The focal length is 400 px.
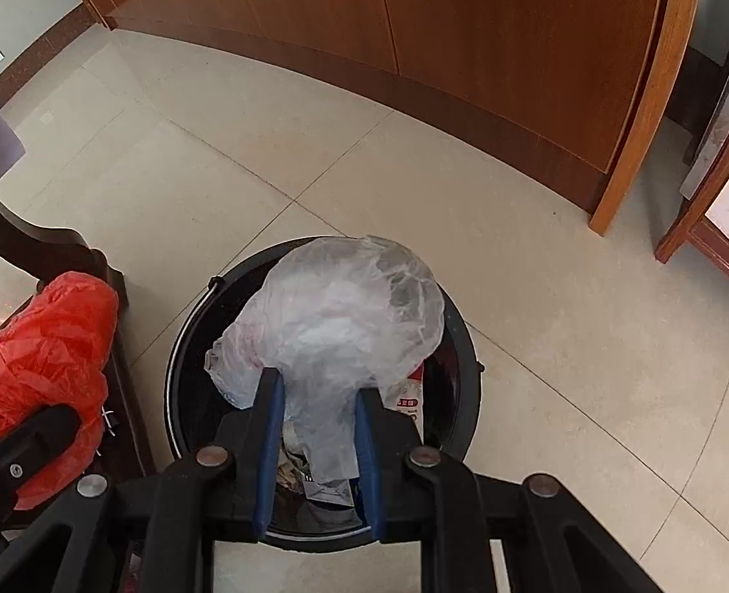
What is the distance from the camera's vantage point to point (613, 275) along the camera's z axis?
0.520 meters

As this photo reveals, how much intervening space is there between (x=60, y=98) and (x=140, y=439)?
1.671 metres

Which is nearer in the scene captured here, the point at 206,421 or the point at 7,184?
the point at 206,421

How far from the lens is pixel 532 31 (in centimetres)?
37.1

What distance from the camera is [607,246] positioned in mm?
539

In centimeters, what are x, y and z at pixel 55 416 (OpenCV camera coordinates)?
(-11.0, 4.6, 10.7)

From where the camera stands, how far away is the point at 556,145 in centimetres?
50.4

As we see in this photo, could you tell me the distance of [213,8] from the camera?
77.2 centimetres

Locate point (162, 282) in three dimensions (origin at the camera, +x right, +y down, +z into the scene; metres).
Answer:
(-0.362, -0.023, 0.646)

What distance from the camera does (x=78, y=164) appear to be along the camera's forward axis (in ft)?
2.923

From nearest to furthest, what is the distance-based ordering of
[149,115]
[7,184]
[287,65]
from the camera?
[287,65] < [149,115] < [7,184]

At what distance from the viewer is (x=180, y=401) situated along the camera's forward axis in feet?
0.958

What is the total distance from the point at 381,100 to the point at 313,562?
2.603 ft

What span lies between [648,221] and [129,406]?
2.790 feet

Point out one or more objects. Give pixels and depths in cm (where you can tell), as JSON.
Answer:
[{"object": "bin", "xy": [465, 350], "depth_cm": 27.2}, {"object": "clear bag", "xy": [342, 330]}]

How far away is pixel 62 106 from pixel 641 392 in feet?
6.553

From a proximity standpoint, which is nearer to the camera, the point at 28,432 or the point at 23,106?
the point at 28,432

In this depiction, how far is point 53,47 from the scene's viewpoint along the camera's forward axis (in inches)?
60.63
